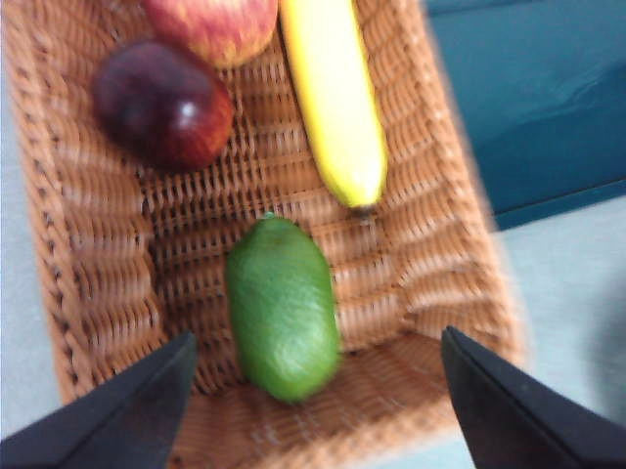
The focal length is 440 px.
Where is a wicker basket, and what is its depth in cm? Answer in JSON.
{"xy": [133, 239], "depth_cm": 22.4}
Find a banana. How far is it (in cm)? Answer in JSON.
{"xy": [323, 38], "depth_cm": 22.4}
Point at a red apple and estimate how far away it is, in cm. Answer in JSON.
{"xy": [161, 103], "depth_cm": 19.2}
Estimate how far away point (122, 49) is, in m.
0.197
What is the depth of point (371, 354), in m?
0.238
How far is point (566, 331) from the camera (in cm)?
27.3
